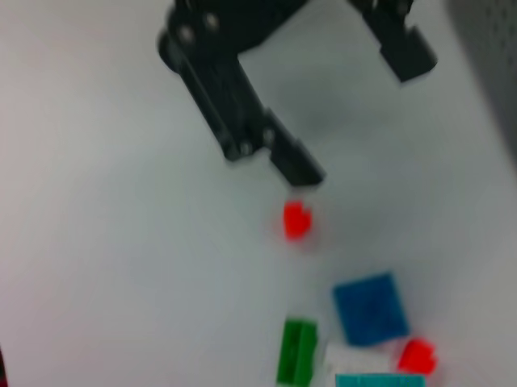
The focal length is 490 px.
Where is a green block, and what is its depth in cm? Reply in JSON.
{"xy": [300, 334], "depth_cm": 25.1}
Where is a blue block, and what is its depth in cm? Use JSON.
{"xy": [370, 312], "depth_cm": 25.5}
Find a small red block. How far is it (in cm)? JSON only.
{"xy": [417, 359], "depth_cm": 24.4}
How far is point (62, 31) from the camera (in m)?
0.319
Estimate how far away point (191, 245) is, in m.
0.276
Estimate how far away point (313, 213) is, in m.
0.280
